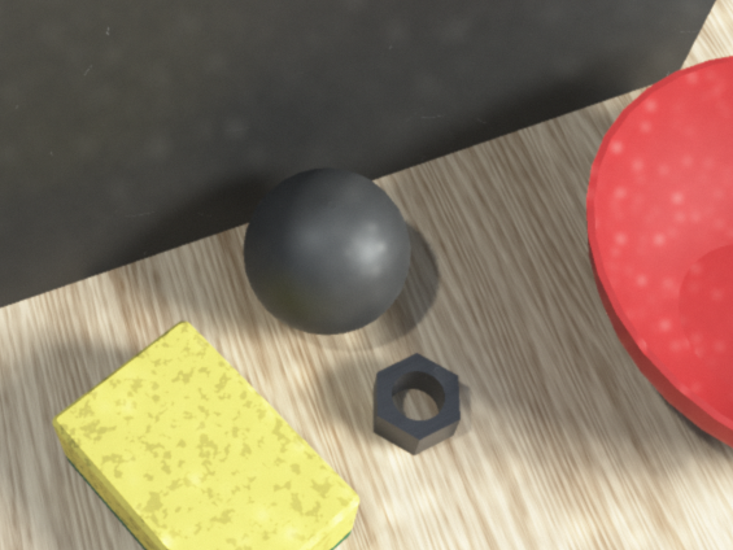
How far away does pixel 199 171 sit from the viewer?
417 mm

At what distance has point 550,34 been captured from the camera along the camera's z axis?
0.450 meters

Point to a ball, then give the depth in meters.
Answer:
[327, 252], 0.389 meters

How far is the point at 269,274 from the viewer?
1.306ft

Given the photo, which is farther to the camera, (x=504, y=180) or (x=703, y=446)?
(x=504, y=180)

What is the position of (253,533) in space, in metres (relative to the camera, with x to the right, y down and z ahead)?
(-0.038, 0.088, 0.357)

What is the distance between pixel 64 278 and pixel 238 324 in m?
0.076

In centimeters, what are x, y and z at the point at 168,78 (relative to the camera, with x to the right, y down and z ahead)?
(-6.9, -6.8, 36.4)

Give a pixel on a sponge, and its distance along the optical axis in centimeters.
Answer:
[205,470], 36.6 centimeters

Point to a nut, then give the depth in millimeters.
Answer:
(422, 380), 424 millimeters

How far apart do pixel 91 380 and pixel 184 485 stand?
0.081m

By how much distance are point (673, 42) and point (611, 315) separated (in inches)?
6.84

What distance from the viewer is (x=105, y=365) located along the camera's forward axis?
0.425 m

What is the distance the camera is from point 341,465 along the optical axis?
413mm

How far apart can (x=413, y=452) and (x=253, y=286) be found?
0.090 m

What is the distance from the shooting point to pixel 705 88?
0.456 metres

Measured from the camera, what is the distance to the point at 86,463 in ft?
1.198

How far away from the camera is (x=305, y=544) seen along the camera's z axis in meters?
0.357
